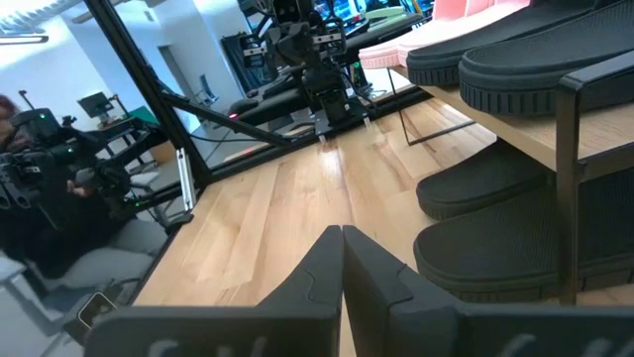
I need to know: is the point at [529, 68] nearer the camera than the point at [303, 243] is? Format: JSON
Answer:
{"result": true}
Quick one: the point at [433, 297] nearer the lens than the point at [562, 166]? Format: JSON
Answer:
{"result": true}
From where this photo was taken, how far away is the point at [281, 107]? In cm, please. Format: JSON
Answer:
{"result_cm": 108.0}
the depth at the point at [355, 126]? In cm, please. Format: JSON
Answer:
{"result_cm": 73.5}
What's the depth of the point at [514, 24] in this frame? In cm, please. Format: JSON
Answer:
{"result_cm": 24.8}
